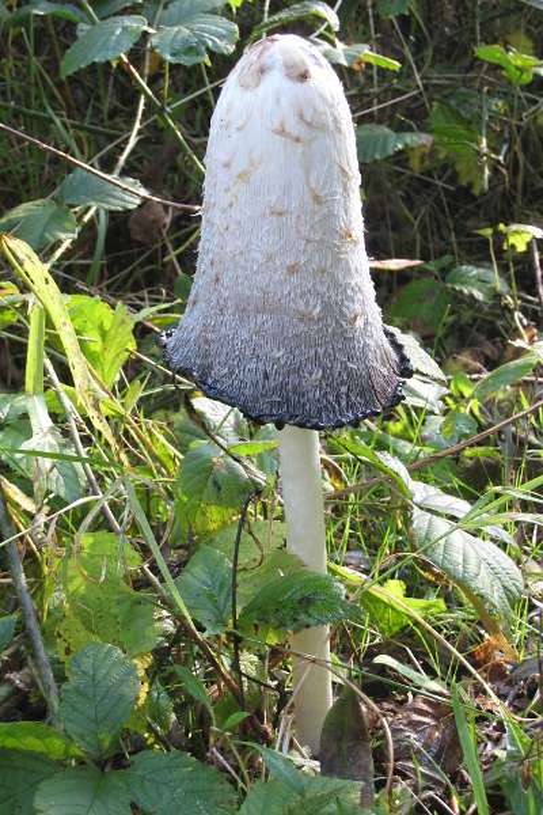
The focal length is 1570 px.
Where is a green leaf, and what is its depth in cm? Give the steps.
Position in the image: (105, 599)
Endpoints: (90, 533), (129, 655)
Apparent size = √((129 - 90)² + (655 - 533)²) = 128 px
Actual size ≈ 4.1 cm
Distance from the camera = focal length × actual size / apparent size = 1570 × 4.1 / 128 = 50.3 cm
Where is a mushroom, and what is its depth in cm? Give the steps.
Position in the image: (287, 295)
Endpoints: (270, 40), (314, 751)
Apparent size = √((314 - 270)² + (751 - 40)²) = 712 px
Actual size ≈ 21.0 cm
Distance from the camera = focal length × actual size / apparent size = 1570 × 21.0 / 712 = 46.3 cm
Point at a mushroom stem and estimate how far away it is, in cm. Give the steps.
Position in the image: (315, 561)
Endpoints: (299, 428), (315, 754)
Apparent size = √((315 - 299)² + (754 - 428)²) = 326 px
Actual size ≈ 10.7 cm
Distance from the camera = focal length × actual size / apparent size = 1570 × 10.7 / 326 = 51.5 cm
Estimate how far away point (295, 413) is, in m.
0.465
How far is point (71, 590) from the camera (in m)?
0.515
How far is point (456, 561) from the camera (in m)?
0.512
